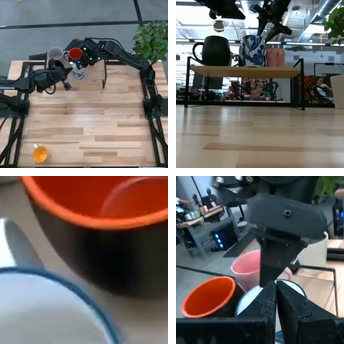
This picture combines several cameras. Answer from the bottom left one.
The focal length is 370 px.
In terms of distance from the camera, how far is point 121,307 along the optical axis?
222mm

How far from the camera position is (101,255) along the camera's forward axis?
0.438 feet

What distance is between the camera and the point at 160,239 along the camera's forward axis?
12.3 centimetres

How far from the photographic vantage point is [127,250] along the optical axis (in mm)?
127

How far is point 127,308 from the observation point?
22.1 centimetres

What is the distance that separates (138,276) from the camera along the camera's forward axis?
147 mm
